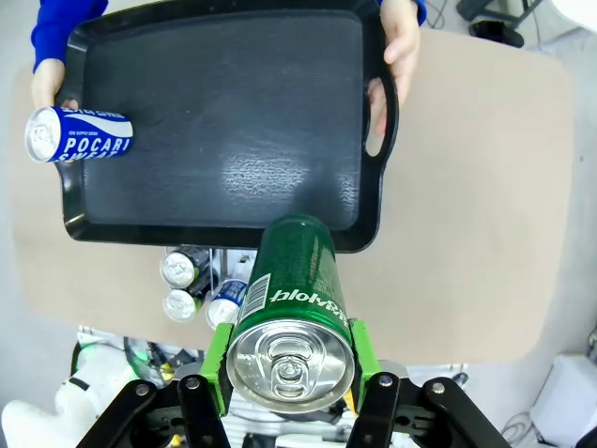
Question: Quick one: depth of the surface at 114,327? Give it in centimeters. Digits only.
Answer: 62.7

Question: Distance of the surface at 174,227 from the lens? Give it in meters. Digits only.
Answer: 0.382

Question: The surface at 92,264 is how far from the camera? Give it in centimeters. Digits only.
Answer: 60.2

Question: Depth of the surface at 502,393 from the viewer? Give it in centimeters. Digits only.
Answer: 155.3

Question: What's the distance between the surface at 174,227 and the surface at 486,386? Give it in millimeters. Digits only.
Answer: 1894

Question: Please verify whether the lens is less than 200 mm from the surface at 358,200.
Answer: No.

